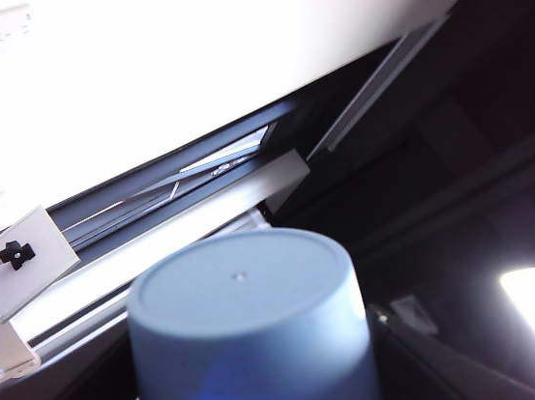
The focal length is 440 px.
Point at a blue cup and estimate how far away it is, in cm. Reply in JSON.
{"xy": [246, 329], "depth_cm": 9.0}
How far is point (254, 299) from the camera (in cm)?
9.8
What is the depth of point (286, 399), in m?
0.091
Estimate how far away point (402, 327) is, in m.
0.114
